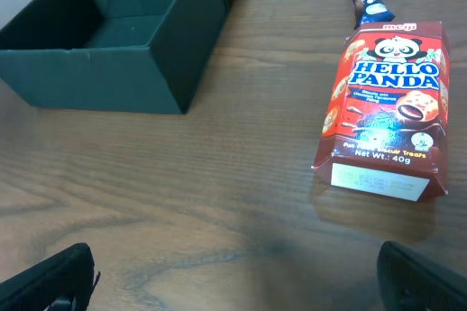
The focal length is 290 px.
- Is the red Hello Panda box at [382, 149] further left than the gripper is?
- No.
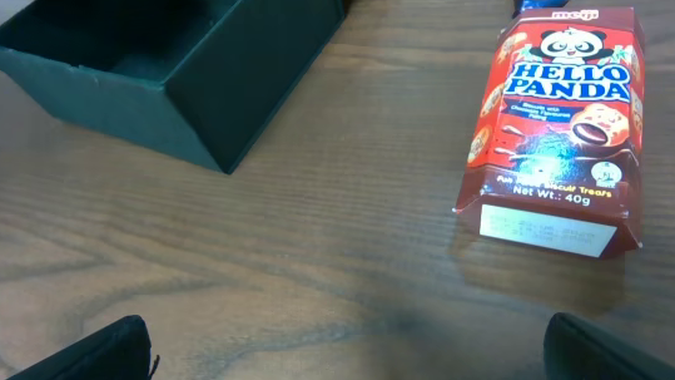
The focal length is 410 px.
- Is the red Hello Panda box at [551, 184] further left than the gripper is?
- No.
